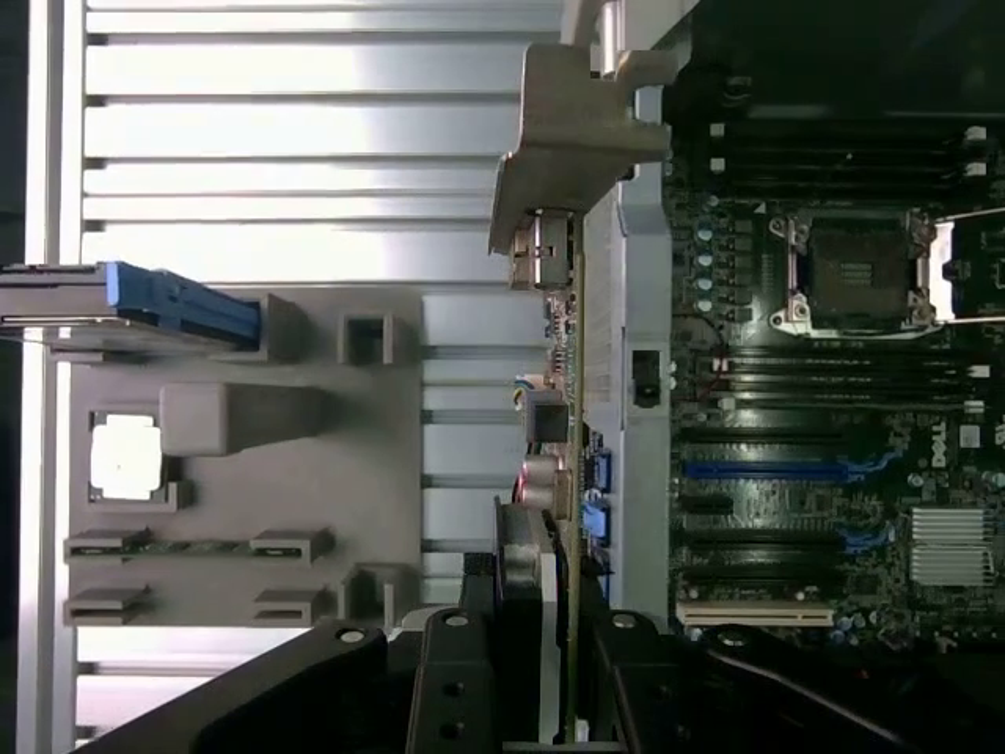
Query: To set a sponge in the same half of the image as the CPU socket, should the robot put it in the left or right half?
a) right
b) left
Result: a) right
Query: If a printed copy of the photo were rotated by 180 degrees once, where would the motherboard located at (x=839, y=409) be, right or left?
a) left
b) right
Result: a) left
